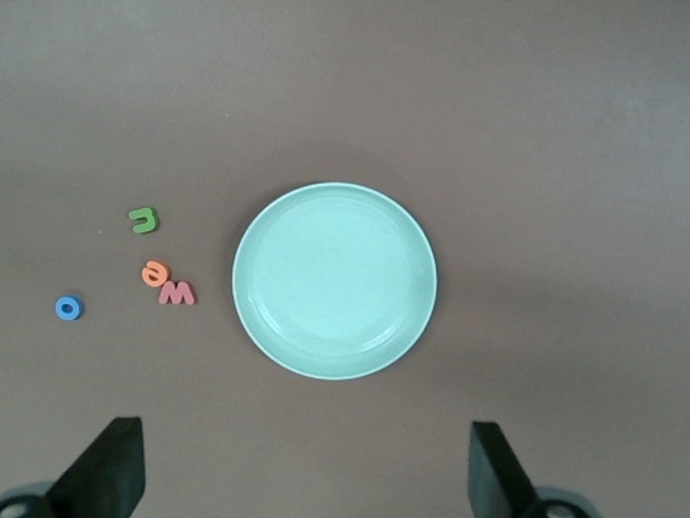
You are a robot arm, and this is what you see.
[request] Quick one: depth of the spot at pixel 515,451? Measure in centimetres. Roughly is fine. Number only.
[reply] 61
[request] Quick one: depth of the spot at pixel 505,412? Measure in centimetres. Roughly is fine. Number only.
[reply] 60
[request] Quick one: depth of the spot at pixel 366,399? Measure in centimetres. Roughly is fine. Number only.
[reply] 60
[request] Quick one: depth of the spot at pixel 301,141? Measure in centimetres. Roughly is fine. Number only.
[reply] 54
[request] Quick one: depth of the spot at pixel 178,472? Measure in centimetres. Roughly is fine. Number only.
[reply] 62
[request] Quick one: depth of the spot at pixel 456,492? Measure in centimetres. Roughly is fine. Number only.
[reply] 62
